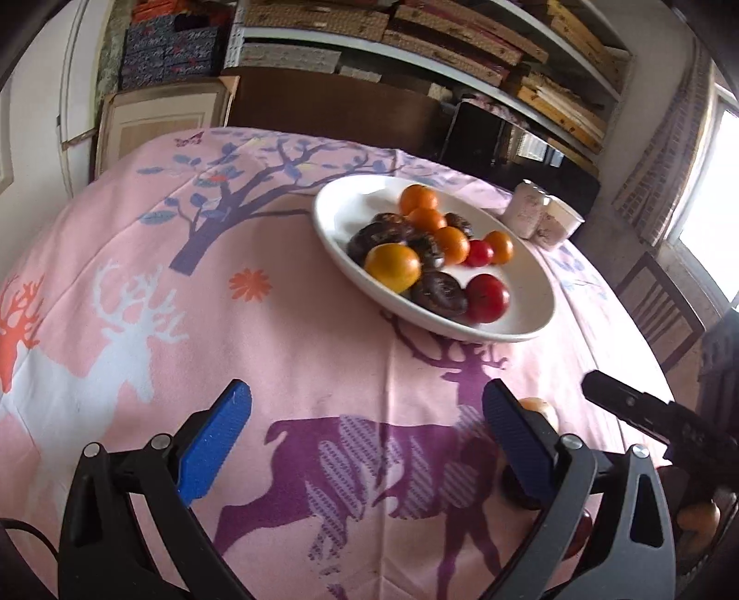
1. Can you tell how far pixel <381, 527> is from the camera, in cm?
10.8 centimetres
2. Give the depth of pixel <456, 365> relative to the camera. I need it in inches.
7.6 inches
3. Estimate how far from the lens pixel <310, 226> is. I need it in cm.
26.2 centimetres
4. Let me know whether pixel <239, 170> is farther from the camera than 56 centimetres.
no
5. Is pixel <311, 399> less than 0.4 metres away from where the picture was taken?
yes
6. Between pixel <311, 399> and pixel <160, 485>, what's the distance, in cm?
10.7 centimetres
